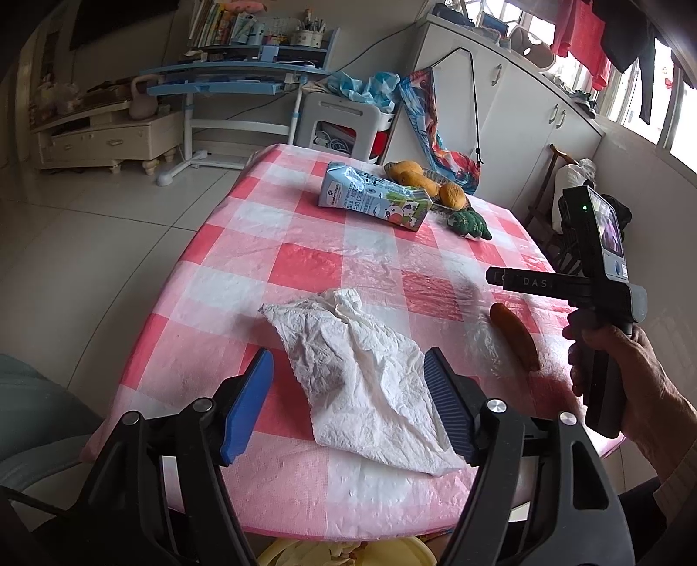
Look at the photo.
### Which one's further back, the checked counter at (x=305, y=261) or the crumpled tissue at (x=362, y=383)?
The checked counter, I'd say.

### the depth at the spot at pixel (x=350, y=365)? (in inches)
It's 5.6in away.

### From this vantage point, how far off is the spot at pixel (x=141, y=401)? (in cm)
Looks like 10.5cm.

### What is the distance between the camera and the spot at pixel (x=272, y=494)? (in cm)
Roughly 9.7cm.

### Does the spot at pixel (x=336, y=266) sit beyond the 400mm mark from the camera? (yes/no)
no

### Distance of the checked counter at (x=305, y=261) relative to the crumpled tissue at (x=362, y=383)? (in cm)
approx 12.0cm

